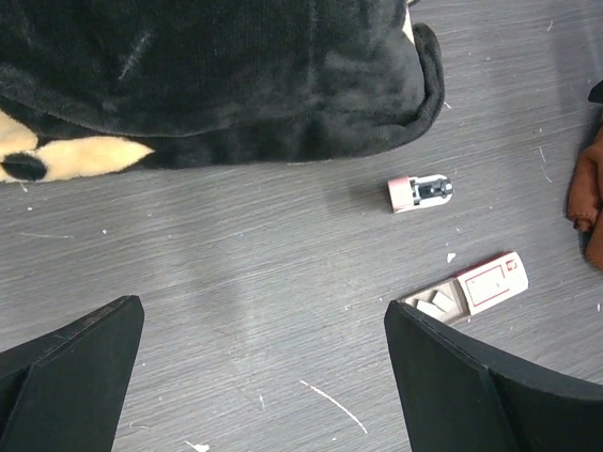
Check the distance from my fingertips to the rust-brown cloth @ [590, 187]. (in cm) around 43.0 centimetres
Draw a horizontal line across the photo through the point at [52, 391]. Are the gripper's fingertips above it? yes
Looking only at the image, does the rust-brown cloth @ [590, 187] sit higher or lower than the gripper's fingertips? higher
